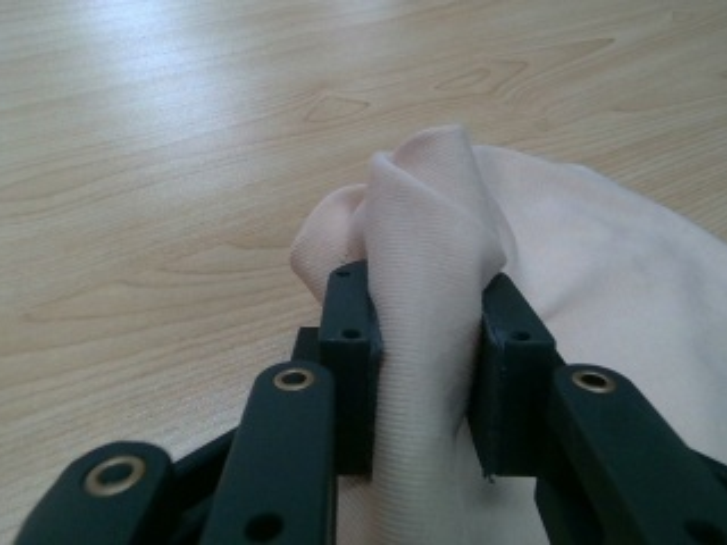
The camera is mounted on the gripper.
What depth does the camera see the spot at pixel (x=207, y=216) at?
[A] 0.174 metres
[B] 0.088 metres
[A] 0.174 metres
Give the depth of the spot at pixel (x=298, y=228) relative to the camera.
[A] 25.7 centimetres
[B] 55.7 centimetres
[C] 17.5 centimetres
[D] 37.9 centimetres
[C] 17.5 centimetres
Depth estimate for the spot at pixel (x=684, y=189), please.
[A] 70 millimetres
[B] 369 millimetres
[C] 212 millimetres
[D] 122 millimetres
[C] 212 millimetres
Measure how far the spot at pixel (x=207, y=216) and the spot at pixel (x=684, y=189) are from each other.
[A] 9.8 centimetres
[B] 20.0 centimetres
[B] 20.0 centimetres
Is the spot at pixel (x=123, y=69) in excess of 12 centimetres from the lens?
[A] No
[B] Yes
[B] Yes
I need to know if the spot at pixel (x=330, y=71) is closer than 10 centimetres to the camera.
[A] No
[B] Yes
[A] No
